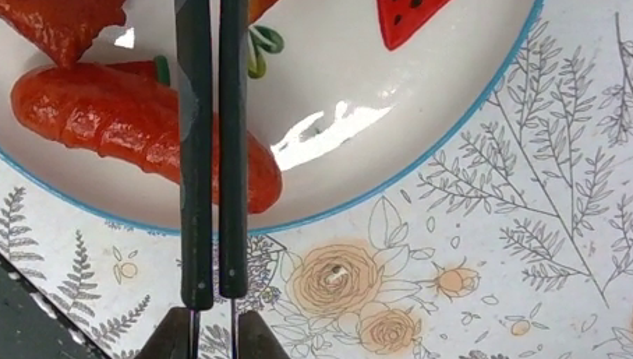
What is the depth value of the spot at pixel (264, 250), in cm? 25.6 centimetres
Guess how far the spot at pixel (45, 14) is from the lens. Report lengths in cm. 17.1 centimetres
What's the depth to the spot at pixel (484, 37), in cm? 21.7 centimetres
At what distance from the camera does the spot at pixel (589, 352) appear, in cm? 31.7 centimetres
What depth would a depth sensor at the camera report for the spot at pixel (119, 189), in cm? 20.8 centimetres
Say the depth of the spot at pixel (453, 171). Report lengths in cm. 25.6 centimetres
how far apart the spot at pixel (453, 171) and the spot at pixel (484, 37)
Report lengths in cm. 5.9 centimetres
